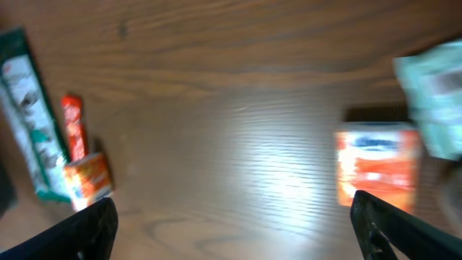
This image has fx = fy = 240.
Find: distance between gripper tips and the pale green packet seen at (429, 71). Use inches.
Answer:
Around 6.8 inches.
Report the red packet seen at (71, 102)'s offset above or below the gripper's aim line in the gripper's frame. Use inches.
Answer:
1.4 inches down.
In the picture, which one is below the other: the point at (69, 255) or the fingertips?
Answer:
The point at (69, 255).
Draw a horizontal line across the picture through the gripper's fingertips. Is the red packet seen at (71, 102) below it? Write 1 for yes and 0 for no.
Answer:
0.
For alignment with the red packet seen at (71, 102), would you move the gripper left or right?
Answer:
Left.
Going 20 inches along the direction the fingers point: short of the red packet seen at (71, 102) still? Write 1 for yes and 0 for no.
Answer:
0
